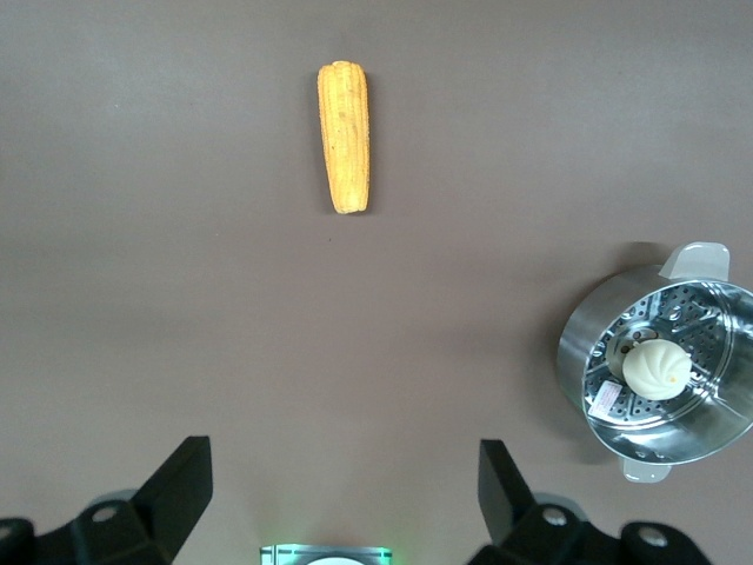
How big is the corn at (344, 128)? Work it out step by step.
Real size ≈ 15.2 cm
Opposite edges: (340, 61), (349, 211)
Size in pixels = √((349 − 340)² + (211 − 61)²) = 150 px
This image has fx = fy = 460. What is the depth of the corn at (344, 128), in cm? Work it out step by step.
Distance = focal length × real size ÷ size in pixels = 460 × 15.2 ÷ 150 = 46.6 cm
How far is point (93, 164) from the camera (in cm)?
51.4
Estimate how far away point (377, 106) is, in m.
0.507
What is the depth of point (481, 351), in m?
0.592
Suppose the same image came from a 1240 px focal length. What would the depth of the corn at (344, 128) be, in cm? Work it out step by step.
Distance = focal length × real size ÷ size in pixels = 1240 × 15.2 ÷ 150 = 125.7 cm
